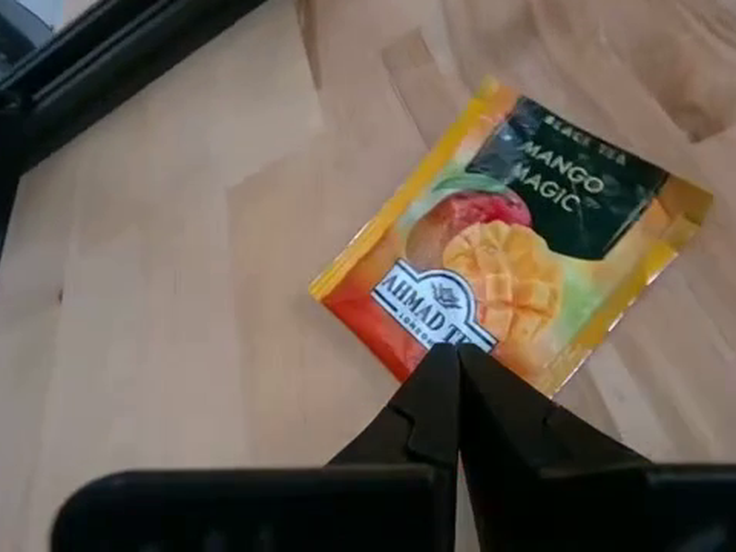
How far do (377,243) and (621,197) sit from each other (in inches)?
2.29

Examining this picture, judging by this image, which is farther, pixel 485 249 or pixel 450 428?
pixel 485 249

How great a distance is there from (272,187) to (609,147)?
10.0 cm

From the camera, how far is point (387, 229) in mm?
128

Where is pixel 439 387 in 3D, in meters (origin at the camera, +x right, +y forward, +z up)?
(0.012, 0.081, -0.018)

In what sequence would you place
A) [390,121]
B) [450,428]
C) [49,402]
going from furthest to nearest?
1. [49,402]
2. [390,121]
3. [450,428]

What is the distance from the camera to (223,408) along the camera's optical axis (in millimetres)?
135

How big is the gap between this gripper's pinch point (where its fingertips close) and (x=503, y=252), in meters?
0.03

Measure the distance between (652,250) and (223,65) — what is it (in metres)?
0.18

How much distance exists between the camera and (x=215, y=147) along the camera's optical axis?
0.614 ft

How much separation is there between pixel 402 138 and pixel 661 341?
85mm

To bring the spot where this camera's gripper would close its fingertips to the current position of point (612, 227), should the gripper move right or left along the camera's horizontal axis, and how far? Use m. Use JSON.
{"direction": "right", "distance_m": 0.029}

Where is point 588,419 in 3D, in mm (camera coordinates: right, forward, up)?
(40, 87, -26)

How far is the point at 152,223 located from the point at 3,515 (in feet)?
0.34

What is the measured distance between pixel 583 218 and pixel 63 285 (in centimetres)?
19.3

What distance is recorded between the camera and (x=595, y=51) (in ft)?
0.38

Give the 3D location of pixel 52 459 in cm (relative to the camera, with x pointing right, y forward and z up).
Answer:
(-9.8, 16.5, -5.8)

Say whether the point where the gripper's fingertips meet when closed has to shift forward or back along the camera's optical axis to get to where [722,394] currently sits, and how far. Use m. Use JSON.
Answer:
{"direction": "back", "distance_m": 0.034}

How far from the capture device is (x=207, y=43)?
223 mm

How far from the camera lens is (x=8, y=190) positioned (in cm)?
27.2

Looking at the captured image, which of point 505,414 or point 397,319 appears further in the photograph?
point 397,319

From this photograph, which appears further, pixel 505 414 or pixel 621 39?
pixel 621 39

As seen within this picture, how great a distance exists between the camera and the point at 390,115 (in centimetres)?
14.6

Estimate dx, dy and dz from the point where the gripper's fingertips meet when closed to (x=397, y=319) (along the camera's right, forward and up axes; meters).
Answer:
(-0.014, 0.008, 0.009)

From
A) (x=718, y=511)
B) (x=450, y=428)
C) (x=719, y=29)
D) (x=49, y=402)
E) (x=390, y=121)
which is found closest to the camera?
(x=718, y=511)

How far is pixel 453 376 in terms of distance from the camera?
86 mm

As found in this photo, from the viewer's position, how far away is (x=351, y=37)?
171 mm
